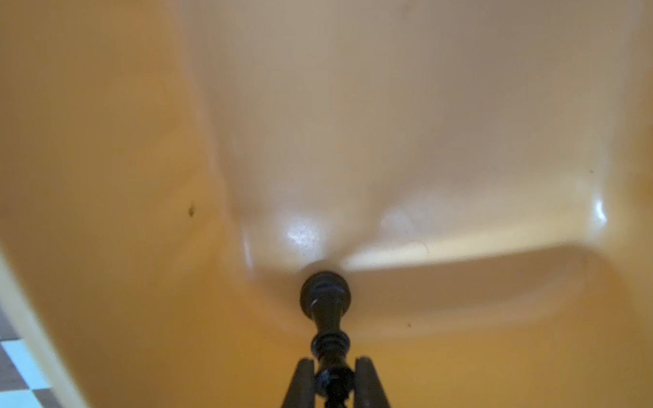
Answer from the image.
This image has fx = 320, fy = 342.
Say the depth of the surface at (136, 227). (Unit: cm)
Approximately 7.9 cm
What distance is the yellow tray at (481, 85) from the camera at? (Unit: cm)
Approximately 9.7 cm
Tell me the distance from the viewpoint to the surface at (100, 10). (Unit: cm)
Approximately 7.1 cm
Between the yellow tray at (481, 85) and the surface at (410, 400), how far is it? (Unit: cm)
Approximately 10.0 cm
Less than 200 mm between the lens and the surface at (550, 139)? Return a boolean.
True
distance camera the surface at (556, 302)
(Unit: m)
Approximately 0.122 m
